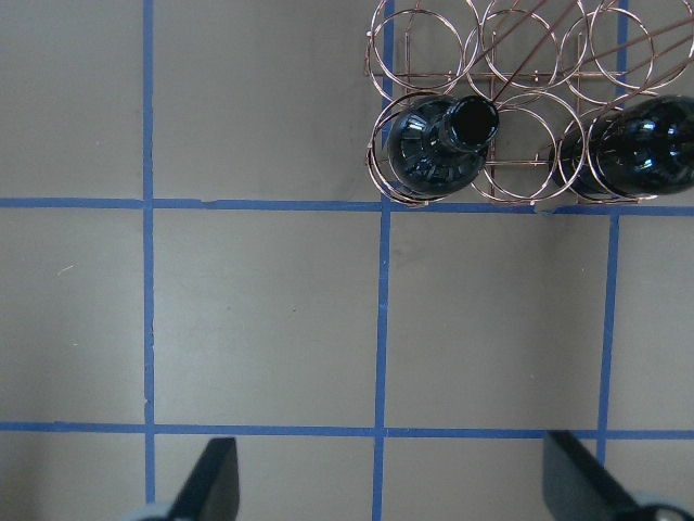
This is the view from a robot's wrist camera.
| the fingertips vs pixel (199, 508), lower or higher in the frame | higher |
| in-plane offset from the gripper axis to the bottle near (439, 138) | 4.0 cm to the right, then 11.7 cm up |
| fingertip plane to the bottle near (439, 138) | 14.5 cm |
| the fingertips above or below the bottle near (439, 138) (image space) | below |
